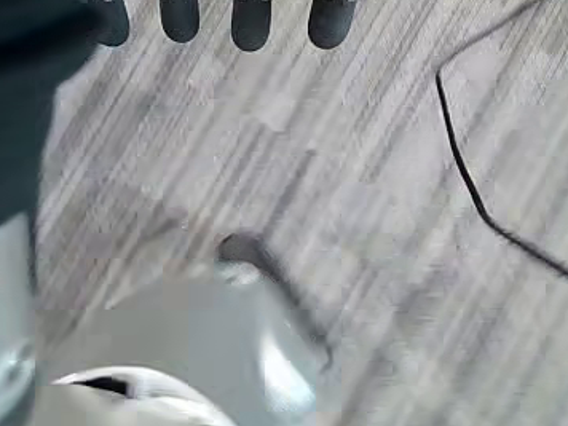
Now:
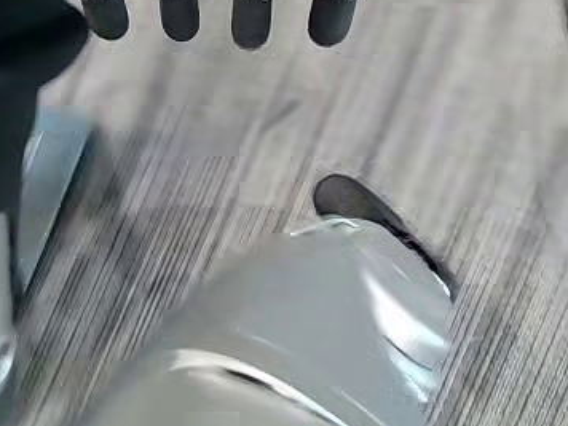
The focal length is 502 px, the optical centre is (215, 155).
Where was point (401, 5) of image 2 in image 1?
[249, 167]
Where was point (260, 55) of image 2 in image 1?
[109, 193]
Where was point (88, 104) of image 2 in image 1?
out of view
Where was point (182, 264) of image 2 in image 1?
out of view
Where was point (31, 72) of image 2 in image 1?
on the gripper
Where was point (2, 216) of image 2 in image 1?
on the gripper
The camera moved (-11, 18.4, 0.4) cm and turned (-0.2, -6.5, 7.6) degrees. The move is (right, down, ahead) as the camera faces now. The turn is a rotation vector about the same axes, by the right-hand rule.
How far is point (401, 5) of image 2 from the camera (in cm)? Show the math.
Match in image 1: (249, 167)
Lens distortion: small
With the camera's turn undone = (249, 167) rotated by (0.2, 6.5, -7.6) degrees = (308, 157)
Shift in y = 157 − 5 = 152 px
Pixels from centre = 157 − 155 = 2 px
Depth = (focal length × move down − pixels from centre × move ahead) / shift = (502 × 18.4 − 2 × 0.4) / 152 = (9236.8 − 0.8) / 152 = 9236 / 152 = 60.8 cm
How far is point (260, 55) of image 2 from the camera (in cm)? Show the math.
Match in image 1: (109, 193)
Lens distortion: small
With the camera's turn undone = (109, 193) rotated by (0.2, 6.5, -7.6) degrees = (173, 200)
Shift in y = 200 − 55 = 145 px
Pixels from centre = 200 − 155 = 45 px
Depth = (focal length × move down − pixels from centre × move ahead) / shift = (502 × 18.4 − 45 × 0.4) / 145 = (9236.8 − 18) / 145 = 9218.8 / 145 = 63.6 cm
